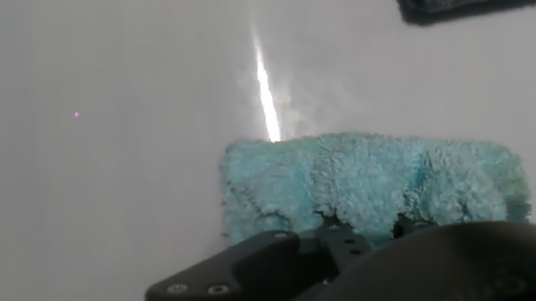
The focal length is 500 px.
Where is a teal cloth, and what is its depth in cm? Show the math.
Location: (361, 178)
Endpoints: (223, 189), (528, 189)
Apparent size = 528 - 223 = 305 px
Real size ≈ 10.2 cm
Depth = focal length · real size / apparent size = 500 · 10.2 / 305 = 16.7 cm
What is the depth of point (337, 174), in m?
0.16
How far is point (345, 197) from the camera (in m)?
0.15
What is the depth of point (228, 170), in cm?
17.5
